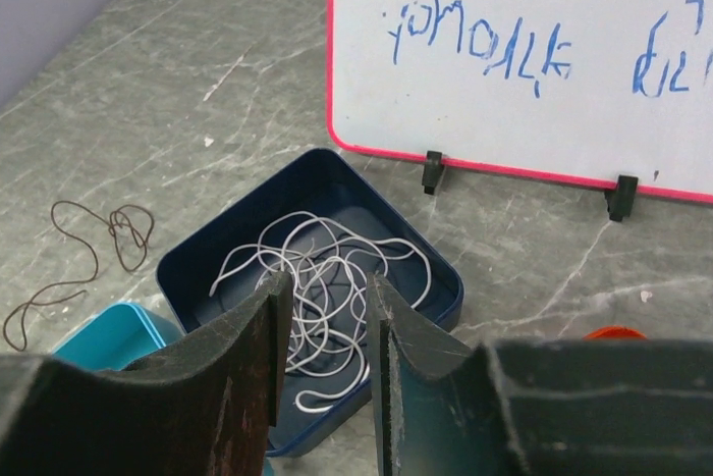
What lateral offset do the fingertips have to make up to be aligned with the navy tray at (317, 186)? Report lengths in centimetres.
2 cm to the left

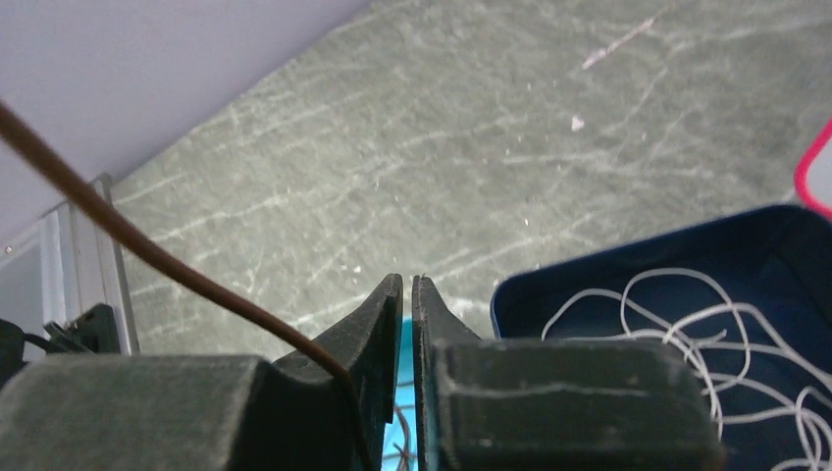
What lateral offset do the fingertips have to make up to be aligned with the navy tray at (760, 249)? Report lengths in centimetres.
22 cm to the right

